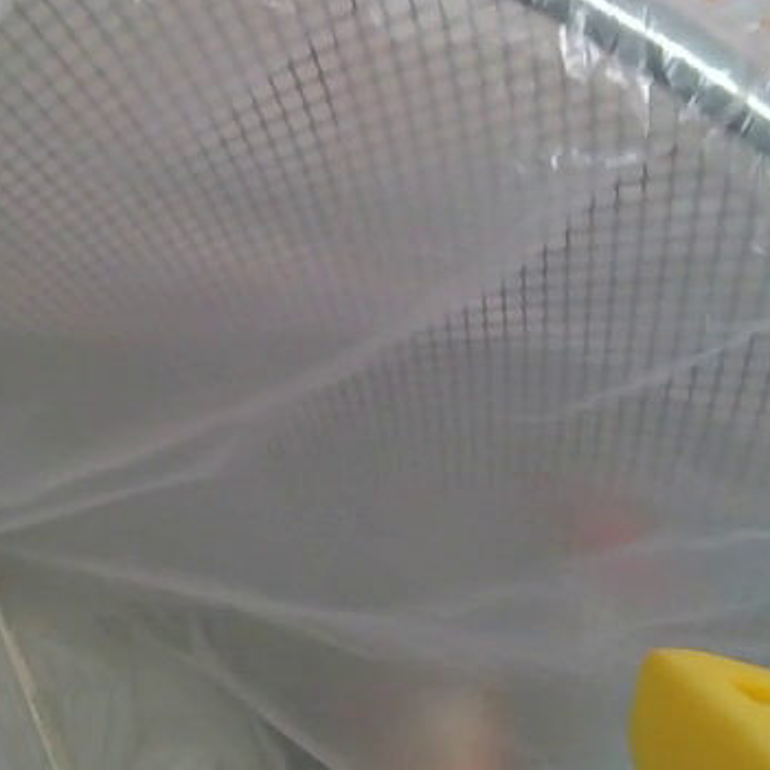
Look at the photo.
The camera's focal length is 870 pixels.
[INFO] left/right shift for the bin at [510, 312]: Right: 0.03 m.
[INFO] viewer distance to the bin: 0.14 m.
